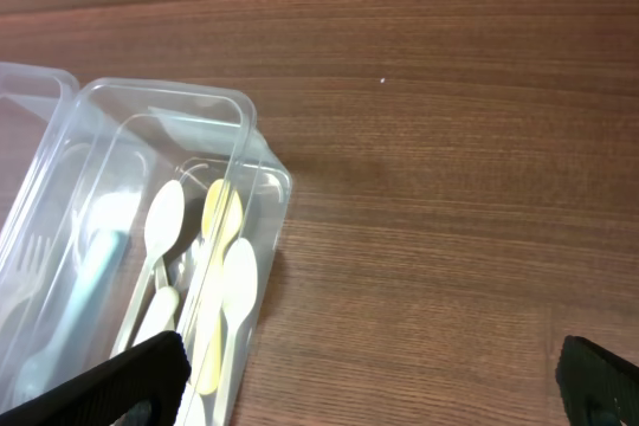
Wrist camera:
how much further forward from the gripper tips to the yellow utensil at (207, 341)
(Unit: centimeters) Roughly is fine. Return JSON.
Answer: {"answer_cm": 14}
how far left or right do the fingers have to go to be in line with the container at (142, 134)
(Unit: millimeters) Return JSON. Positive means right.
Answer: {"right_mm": -179}
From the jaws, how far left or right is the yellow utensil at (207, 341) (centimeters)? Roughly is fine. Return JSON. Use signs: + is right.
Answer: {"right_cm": -12}
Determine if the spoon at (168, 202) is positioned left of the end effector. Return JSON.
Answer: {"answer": true}
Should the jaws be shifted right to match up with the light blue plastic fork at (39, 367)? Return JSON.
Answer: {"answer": false}
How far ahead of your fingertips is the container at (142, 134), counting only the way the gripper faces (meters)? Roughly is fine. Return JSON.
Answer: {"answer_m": 0.22}
